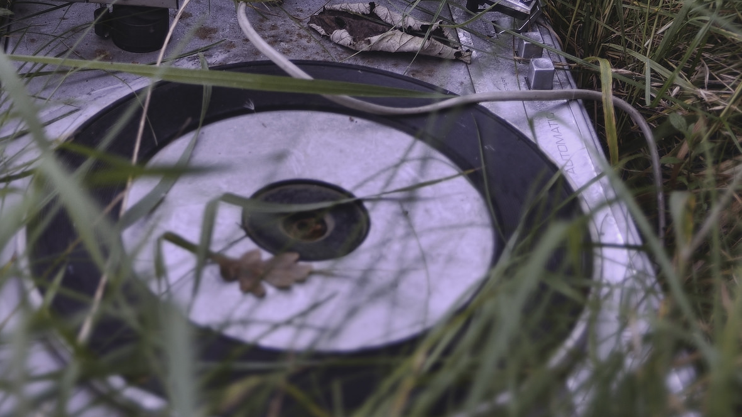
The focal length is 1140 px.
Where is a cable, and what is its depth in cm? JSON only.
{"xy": [464, 102], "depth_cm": 60.7}
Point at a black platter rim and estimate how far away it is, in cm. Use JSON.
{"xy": [227, 102], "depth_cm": 64.1}
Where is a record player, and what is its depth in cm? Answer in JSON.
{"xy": [303, 160], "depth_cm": 61.2}
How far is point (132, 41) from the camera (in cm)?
68.7
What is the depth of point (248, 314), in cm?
52.5
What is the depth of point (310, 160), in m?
0.612
